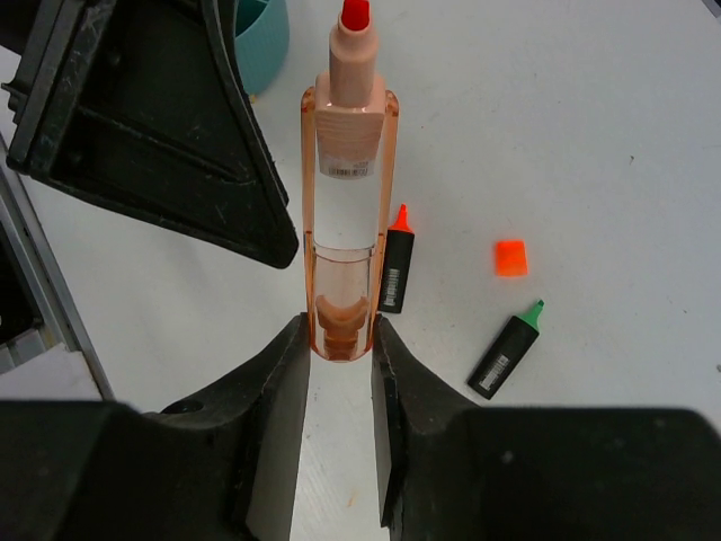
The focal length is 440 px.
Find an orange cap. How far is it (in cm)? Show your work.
Location: (512, 264)
Edges: (512, 240), (512, 276)
Size in pixels = 276 − 240 = 36 px
Actual size ≈ 3.3 cm
Depth = focal length × actual size / size in pixels = 440 × 3.3 / 36 = 40.3 cm
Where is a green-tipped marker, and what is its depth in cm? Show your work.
Location: (519, 333)
Edges: (476, 391), (543, 300)
Size in pixels = √((543 − 476)² + (391 − 300)²) = 113 px
Actual size ≈ 10.0 cm
Depth = focal length × actual size / size in pixels = 440 × 10.0 / 113 = 38.9 cm
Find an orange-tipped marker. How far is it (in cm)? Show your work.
Location: (399, 239)
Edges: (391, 312), (404, 205)
Size in pixels = √((404 − 391)² + (312 − 205)²) = 108 px
Actual size ≈ 10.0 cm
Depth = focal length × actual size / size in pixels = 440 × 10.0 / 108 = 40.7 cm
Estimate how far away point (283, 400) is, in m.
0.092
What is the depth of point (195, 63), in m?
0.132
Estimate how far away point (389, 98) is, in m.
0.116
